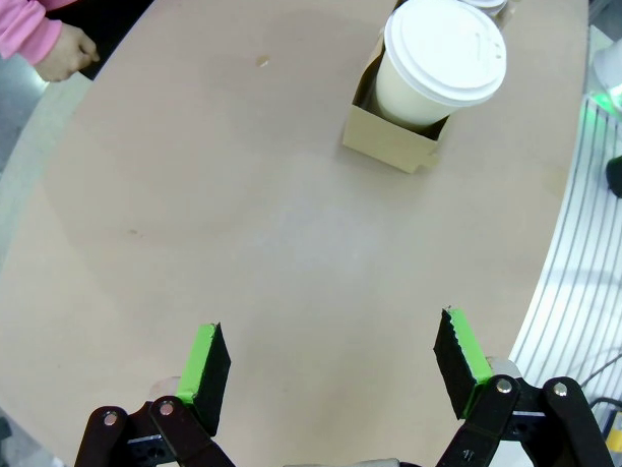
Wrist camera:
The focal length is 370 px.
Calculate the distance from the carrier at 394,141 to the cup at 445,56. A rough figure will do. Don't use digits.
Twelve centimetres.
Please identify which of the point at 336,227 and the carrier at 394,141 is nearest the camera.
The carrier at 394,141.
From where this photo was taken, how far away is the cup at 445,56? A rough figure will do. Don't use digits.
Twenty-one centimetres.
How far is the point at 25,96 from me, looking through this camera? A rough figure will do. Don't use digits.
One hundred thirty-eight centimetres.
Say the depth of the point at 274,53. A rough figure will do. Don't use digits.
Forty-one centimetres.
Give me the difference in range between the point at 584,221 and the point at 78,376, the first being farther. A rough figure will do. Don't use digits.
Seventeen centimetres.
